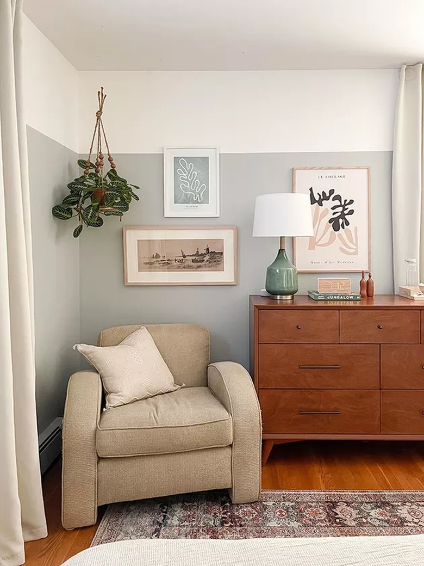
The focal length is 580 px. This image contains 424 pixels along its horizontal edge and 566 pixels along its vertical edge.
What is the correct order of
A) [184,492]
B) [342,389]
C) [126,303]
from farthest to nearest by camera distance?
1. [126,303]
2. [342,389]
3. [184,492]

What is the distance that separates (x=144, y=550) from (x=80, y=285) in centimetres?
291

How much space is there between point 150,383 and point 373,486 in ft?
4.32

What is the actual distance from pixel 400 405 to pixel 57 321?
6.80 ft

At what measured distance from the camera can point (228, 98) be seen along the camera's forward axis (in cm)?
381

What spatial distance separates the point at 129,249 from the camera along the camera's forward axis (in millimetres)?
3844

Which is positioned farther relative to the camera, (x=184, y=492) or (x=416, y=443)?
(x=416, y=443)

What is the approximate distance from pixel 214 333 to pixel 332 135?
60.5 inches

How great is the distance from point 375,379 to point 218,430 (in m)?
1.07

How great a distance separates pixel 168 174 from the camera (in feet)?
12.5

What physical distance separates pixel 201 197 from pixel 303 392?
1438 mm

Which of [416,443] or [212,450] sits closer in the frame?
[212,450]

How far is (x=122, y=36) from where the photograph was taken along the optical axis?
10.5 feet

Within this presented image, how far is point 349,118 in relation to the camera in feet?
12.5

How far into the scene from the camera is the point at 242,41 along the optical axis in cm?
326

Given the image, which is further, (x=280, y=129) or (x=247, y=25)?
(x=280, y=129)

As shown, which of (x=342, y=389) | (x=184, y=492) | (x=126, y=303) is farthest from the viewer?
(x=126, y=303)

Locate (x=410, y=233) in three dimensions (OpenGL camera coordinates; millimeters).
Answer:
(1292, 321, -3750)

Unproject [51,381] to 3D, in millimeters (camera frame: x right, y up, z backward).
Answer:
(-948, -579, -3393)

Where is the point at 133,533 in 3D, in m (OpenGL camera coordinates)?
(-0.35, -1.12, -2.57)

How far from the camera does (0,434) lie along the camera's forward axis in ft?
7.39

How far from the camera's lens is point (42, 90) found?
10.4 feet

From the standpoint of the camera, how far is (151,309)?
3.89m
